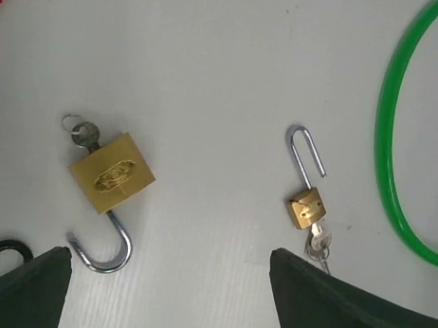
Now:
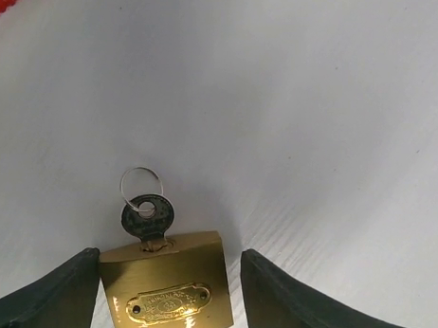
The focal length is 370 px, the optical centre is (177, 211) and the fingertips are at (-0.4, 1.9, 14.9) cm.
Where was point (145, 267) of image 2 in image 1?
[95, 159]
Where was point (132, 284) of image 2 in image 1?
[91, 171]
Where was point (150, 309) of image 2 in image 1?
[106, 181]
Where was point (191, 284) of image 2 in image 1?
[122, 160]
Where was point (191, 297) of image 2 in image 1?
[125, 167]
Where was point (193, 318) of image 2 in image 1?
[131, 179]
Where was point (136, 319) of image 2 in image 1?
[101, 191]
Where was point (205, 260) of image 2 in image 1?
[125, 147]
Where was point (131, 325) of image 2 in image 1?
[99, 196]
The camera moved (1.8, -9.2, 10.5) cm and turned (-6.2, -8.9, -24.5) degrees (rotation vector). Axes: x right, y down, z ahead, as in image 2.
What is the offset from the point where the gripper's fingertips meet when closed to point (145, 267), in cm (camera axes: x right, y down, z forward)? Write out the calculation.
Match in image 1: (95, 159)
Lens distortion: small
With the camera's turn undone = (95, 159) rotated by (6.2, 8.9, 24.5) degrees = (188, 102)
Shift in y = 102 - 267 = -165 px
Pixels from centre = 102 - 211 = -109 px
Depth = (focal length × move down - pixels from centre × move ahead) / shift = (370 × (-9.2) - (-109) × 10.5) / (-165) = (-3404 - (-1144.5)) / (-165) = -2259.5 / (-165) = 13.7 cm
Right of the camera = (x - centre x) × depth / focal length = (145 - 177) × 13.7 / 370 = -1.2 cm
Down from the camera = (y - centre y) × depth / focal length = (267 - 211) × 13.7 / 370 = 2.1 cm
From the fingertips = (right, down, depth) - fingertips = (-1.2, 2.1, 13.7) - (-0.4, 1.9, 14.9) = (-0.8, 0.2, -1.2) cm
Between the fingers? yes
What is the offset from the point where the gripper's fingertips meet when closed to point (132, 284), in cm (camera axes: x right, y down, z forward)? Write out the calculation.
Match in image 1: (91, 171)
Lens distortion: small
With the camera's turn undone = (91, 171) rotated by (6.2, 8.9, 24.5) degrees = (180, 112)
Shift in y = 112 - 284 = -172 px
Pixels from centre = 112 - 211 = -99 px
Depth = (focal length × move down - pixels from centre × move ahead) / shift = (370 × (-9.2) - (-99) × 10.5) / (-172) = (-3404 - (-1039.5)) / (-172) = -2364.5 / (-172) = 13.7 cm
Right of the camera = (x - centre x) × depth / focal length = (132 - 177) × 13.7 / 370 = -1.7 cm
Down from the camera = (y - centre y) × depth / focal length = (284 - 211) × 13.7 / 370 = 2.7 cm
From the fingertips = (right, down, depth) - fingertips = (-1.7, 2.7, 13.7) - (-0.4, 1.9, 14.9) = (-1.3, 0.8, -1.2) cm
Between the fingers? yes
